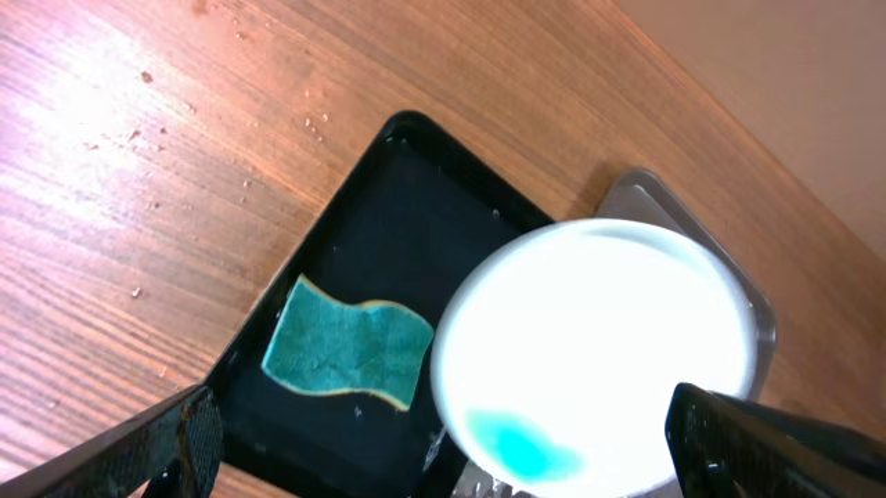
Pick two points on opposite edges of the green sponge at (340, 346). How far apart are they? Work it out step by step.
Physical span ≈ 10.4 cm
Edges: (277, 327), (420, 370)
Span in pixels = sqrt((420 - 277)^2 + (370 - 327)^2) = 149 px
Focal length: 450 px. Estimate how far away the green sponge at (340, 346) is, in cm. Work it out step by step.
Distance from the camera = focal length * physical span / span in pixels = 450 * 10.4 / 149 = 31.4 cm
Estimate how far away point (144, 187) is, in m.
0.296
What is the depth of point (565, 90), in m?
0.455
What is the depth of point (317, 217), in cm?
34.1
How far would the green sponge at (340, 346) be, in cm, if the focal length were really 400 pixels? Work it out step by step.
Distance from the camera = focal length * physical span / span in pixels = 400 * 10.4 / 149 = 27.9 cm
